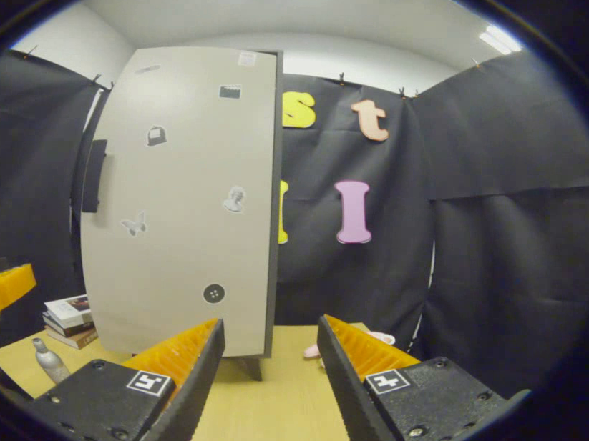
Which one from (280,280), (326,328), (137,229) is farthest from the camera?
(280,280)

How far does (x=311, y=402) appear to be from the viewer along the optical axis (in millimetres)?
355

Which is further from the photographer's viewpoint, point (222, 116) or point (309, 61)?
point (309, 61)

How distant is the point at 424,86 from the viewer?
1.023 m

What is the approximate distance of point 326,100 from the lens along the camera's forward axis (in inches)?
40.79

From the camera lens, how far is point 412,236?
95.3cm

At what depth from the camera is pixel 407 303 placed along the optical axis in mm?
945

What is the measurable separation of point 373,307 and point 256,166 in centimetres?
93.5

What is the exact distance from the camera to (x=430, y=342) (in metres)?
0.807

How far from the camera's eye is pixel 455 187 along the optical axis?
805mm

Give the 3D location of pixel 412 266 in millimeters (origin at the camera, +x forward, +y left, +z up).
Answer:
(946, -554, -229)

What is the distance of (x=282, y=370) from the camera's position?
0.506 meters

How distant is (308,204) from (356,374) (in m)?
0.905

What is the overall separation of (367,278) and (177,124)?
94.7cm

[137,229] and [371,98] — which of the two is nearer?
[137,229]

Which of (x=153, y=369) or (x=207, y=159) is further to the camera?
(x=207, y=159)

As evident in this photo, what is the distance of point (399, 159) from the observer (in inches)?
39.14

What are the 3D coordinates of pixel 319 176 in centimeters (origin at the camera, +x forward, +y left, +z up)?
(98.1, -11.2, 21.9)

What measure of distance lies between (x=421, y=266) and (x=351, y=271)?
1.161ft

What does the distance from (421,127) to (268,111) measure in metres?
1.033

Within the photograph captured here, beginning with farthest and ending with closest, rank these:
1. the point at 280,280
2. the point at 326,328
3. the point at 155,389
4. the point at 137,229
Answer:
1. the point at 280,280
2. the point at 137,229
3. the point at 326,328
4. the point at 155,389

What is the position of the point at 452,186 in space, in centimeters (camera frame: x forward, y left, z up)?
(82.2, -69.8, 17.7)

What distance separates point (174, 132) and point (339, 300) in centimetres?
94.1
